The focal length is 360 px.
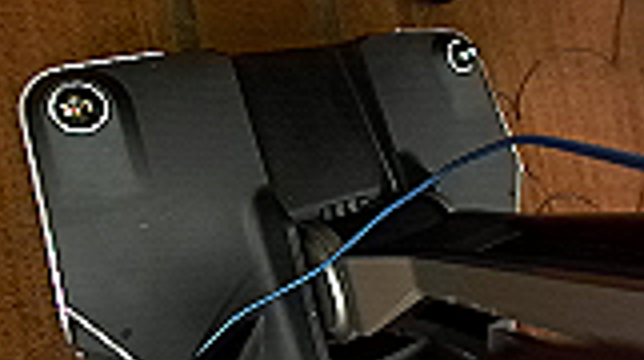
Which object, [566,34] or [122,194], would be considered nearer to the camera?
[122,194]

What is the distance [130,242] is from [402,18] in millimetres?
836

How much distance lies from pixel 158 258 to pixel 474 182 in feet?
1.470

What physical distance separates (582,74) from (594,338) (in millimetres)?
1369

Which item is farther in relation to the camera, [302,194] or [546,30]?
[546,30]

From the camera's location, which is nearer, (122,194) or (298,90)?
(122,194)

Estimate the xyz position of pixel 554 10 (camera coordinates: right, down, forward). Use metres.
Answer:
(0.757, -0.557, 1.200)

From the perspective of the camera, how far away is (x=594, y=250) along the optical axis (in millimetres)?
220

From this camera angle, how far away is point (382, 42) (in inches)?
21.56

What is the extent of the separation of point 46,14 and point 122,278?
1.706 ft

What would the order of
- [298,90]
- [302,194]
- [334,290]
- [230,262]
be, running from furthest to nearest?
[298,90], [302,194], [230,262], [334,290]

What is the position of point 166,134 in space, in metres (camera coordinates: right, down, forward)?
(-0.176, -0.052, 0.406)

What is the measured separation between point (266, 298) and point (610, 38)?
5.191 ft

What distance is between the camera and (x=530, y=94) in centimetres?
110.5

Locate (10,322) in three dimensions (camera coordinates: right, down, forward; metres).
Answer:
(-0.470, 0.214, 0.538)

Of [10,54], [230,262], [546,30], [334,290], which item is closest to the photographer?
[334,290]

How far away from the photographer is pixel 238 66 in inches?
19.59

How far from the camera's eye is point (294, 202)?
0.466 m

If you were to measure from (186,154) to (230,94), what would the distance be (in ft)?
0.303

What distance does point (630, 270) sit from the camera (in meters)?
0.159

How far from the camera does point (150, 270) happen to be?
374mm

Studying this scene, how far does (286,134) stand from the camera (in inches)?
19.22

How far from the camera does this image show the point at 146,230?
0.380m
